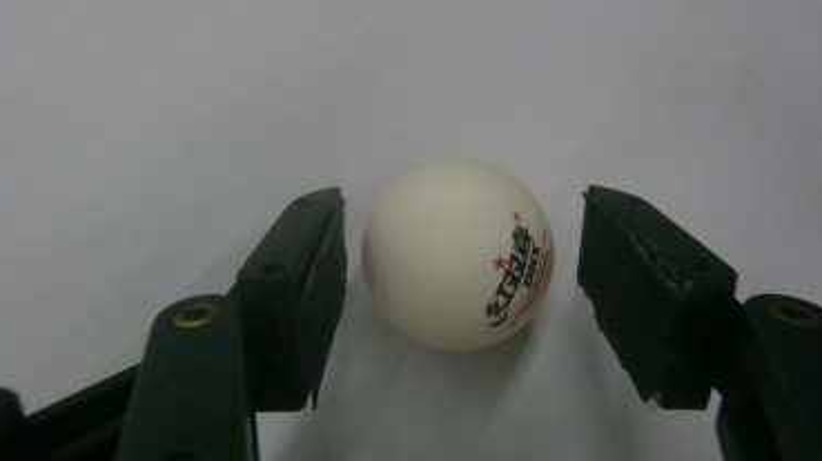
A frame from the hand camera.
the white ball at 457,248 how wide
In m, please. Return JSON.
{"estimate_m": 0.033}
